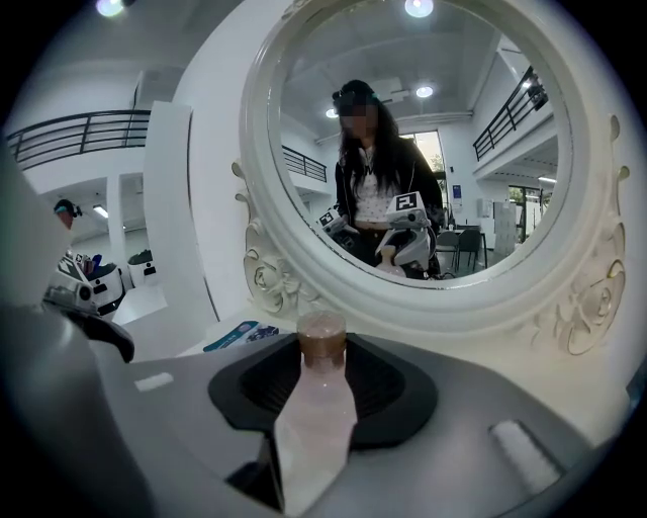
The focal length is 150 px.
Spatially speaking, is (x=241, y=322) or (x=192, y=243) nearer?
(x=241, y=322)

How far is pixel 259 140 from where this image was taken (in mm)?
208

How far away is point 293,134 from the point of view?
146.84 inches

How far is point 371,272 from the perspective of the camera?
19.7 centimetres

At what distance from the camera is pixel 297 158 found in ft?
13.352

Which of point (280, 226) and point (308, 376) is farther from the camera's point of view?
point (280, 226)

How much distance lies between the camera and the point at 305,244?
0.200 metres

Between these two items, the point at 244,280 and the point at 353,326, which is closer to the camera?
the point at 353,326

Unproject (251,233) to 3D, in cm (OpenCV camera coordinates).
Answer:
(-13.5, -4.4, 26.8)

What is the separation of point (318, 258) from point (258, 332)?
188 mm

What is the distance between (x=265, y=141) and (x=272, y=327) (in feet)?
1.103

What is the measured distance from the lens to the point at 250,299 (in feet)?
1.112

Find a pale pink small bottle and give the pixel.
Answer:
(311,426)

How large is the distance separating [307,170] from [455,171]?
4.751 meters

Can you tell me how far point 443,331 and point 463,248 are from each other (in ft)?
10.401

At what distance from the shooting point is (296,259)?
8.27 inches

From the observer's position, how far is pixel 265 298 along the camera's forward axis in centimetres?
29.2

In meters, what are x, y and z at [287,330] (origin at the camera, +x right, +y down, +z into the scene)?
(-0.065, 0.132, 0.256)
